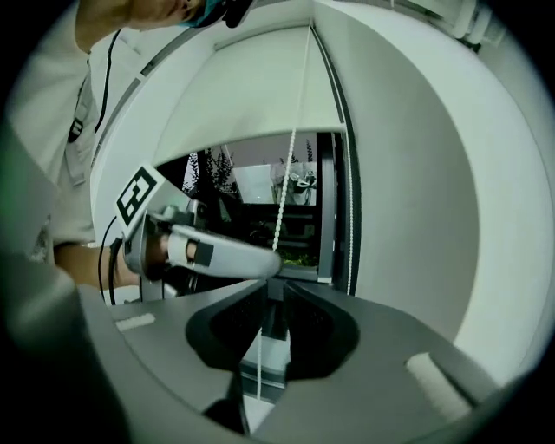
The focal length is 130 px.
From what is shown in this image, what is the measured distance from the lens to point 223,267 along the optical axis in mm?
96

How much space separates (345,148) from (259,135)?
0.203 m

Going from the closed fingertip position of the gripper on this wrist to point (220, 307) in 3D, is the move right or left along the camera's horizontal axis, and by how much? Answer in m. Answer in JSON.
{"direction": "left", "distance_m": 0.023}

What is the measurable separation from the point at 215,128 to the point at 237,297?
0.412 m

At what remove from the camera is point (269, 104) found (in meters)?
0.280

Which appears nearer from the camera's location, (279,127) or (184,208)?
(184,208)

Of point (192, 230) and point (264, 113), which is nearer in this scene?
point (192, 230)

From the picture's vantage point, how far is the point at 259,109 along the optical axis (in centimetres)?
28.3

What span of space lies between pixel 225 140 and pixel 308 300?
366mm

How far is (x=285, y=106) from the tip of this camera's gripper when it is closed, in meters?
0.376

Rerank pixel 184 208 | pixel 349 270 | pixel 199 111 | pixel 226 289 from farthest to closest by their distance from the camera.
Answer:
pixel 199 111, pixel 349 270, pixel 184 208, pixel 226 289

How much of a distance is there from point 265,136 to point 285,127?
0.050 m

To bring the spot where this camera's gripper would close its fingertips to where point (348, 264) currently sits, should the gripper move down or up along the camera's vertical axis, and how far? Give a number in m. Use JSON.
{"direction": "down", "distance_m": 0.039}

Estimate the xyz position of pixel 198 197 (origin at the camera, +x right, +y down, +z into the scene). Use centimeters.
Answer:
(-47.7, -13.0, 69.6)

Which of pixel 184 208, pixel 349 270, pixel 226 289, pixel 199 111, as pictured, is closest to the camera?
pixel 226 289

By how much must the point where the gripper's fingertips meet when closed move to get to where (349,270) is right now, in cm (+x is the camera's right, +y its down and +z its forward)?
(15.1, 5.2, 13.6)

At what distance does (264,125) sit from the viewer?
27.2cm

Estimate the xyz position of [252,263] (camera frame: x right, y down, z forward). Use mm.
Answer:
(-22, 36, 103)

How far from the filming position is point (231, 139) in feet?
0.939

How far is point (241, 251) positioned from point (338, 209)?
0.904ft

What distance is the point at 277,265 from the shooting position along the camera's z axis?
11.1 centimetres

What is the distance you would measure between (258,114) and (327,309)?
1.289 feet

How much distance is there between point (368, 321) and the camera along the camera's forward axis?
43 millimetres

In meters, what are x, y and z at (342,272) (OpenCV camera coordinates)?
(0.133, 0.113, 0.251)

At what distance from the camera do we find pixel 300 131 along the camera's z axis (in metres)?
0.256

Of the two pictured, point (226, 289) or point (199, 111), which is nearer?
point (226, 289)

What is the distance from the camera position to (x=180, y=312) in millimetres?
45
